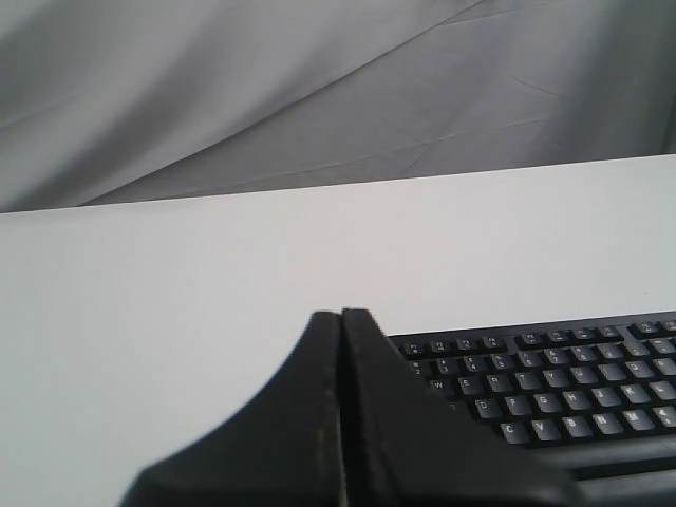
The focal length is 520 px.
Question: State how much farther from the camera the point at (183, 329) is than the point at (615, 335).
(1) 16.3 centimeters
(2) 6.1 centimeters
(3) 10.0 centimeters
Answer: (2) 6.1 centimeters

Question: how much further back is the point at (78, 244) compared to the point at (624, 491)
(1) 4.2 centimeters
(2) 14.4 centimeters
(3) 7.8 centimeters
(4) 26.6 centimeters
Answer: (4) 26.6 centimeters

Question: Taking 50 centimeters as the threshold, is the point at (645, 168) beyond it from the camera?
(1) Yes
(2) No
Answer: (1) Yes

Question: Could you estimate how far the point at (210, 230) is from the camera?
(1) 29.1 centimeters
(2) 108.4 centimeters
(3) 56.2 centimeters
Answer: (3) 56.2 centimeters

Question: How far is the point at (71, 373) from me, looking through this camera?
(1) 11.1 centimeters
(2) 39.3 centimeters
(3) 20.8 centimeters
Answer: (2) 39.3 centimeters

